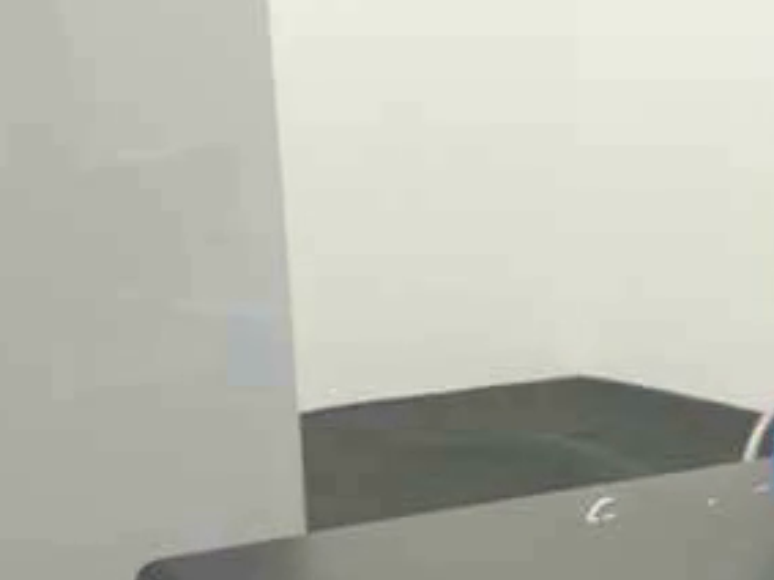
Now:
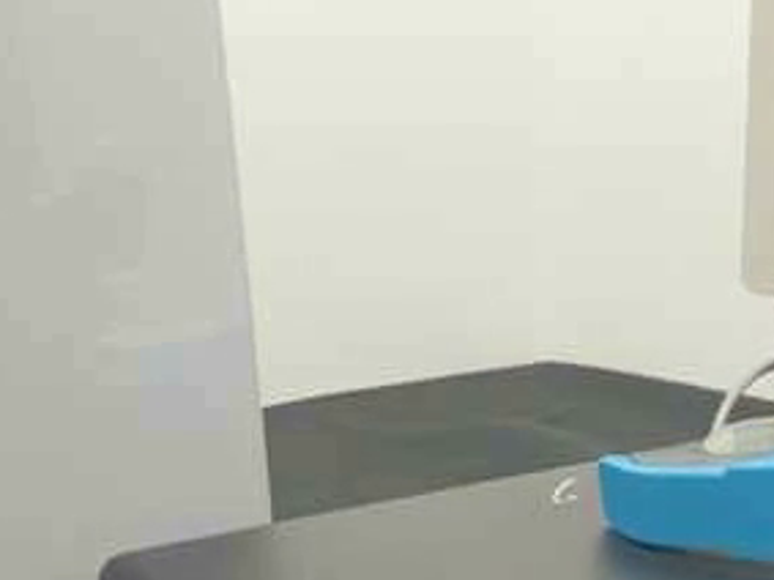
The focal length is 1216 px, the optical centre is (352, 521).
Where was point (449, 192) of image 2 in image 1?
[486, 204]
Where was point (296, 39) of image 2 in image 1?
[338, 48]
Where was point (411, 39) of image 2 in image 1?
[452, 50]
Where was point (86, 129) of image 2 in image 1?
[136, 136]
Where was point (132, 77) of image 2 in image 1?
[184, 86]
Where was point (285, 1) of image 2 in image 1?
[328, 9]
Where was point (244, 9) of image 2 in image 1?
[287, 16]
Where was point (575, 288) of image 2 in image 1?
[609, 303]
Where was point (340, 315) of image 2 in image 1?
[372, 324]
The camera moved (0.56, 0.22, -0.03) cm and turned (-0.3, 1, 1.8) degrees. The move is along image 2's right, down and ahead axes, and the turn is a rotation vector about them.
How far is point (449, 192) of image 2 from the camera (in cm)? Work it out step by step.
In image 1: (486, 204)
Lens distortion: small
Corrected for the turn = (486, 204) rotated by (0.3, -1, -1.8) degrees = (455, 194)
Disparity in x = 455 - 449 = 6 px, too small to triangulate
Estimated depth ≈ 140.8 cm
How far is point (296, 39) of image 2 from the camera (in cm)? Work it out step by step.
In image 1: (338, 48)
Lens distortion: small
Corrected for the turn = (338, 48) rotated by (0.3, -1, -1.8) degrees = (302, 41)
Disparity in x = 302 - 296 = 6 px, too small to triangulate
Estimated depth ≈ 128.0 cm
